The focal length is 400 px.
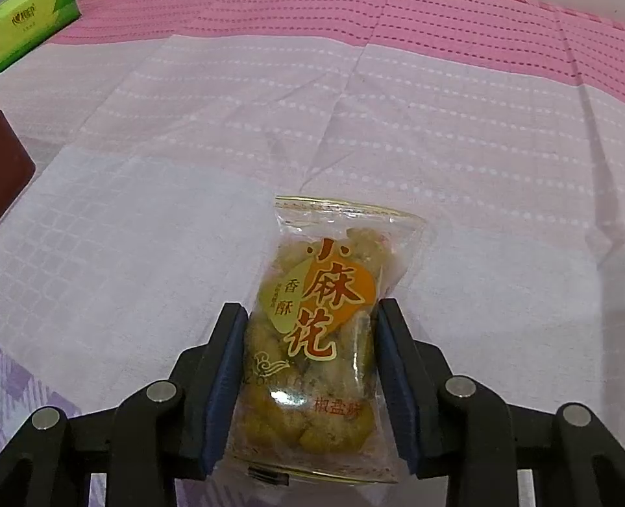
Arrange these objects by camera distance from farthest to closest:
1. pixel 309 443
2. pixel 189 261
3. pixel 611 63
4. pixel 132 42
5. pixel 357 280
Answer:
pixel 132 42 → pixel 611 63 → pixel 189 261 → pixel 357 280 → pixel 309 443

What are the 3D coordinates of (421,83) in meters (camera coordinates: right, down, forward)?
(0.061, -0.093, 0.201)

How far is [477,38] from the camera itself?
231 millimetres

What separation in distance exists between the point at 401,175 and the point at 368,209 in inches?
1.06

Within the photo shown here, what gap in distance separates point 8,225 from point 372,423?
0.195 m

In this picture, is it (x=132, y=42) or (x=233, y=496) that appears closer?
(x=233, y=496)

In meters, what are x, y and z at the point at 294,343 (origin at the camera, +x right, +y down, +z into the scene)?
(-0.005, 0.024, 0.103)

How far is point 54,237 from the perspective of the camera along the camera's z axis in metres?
0.158

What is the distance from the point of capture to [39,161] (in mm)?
194

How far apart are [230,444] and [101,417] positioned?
37mm

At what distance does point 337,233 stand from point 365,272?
0.030 metres

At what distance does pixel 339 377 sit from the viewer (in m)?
0.099

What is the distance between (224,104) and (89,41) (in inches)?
8.45

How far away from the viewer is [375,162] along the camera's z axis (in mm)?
168

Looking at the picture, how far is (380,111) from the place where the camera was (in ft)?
0.616

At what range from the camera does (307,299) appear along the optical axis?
11.0 centimetres

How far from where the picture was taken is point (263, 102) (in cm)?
20.0

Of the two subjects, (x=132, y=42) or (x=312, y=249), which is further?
(x=132, y=42)

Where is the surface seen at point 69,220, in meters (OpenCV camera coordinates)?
(-0.115, -0.013, 0.163)

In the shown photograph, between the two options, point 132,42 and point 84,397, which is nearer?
point 84,397

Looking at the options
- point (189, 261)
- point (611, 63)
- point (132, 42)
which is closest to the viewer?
point (189, 261)

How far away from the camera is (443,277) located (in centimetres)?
13.5

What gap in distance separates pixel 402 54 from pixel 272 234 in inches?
5.98
